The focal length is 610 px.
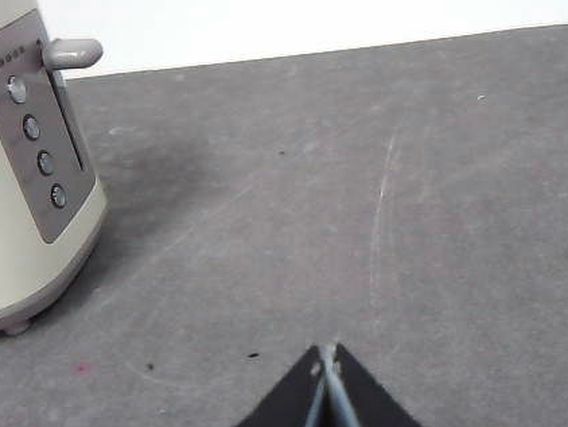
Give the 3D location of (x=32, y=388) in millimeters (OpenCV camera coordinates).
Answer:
(-125, 88, 310)

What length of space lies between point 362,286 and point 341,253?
0.121ft

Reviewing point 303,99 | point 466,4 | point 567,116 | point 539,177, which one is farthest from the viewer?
point 466,4

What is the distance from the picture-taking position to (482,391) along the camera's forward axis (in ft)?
0.867

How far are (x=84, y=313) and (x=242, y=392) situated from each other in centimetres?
12.4

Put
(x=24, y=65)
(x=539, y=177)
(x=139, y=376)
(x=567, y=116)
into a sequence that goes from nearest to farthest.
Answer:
(x=139, y=376), (x=24, y=65), (x=539, y=177), (x=567, y=116)

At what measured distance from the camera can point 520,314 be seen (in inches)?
11.93

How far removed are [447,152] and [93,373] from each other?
0.303m

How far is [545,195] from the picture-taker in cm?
39.8

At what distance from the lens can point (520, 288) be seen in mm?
320

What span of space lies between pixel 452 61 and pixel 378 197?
0.299 m

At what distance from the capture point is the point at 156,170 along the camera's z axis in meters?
0.518

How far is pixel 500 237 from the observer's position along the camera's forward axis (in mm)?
364

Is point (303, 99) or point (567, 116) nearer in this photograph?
point (567, 116)

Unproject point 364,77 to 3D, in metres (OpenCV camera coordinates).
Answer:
(0.086, -0.145, 0.650)

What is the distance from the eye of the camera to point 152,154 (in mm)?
548

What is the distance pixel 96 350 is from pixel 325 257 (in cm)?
14.0

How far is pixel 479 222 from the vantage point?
14.96 inches

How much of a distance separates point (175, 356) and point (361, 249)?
5.11 inches

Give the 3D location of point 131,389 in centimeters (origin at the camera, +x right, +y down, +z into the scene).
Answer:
(-7.4, 8.6, 29.9)

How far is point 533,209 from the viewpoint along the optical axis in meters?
0.385

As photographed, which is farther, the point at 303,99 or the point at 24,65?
the point at 303,99
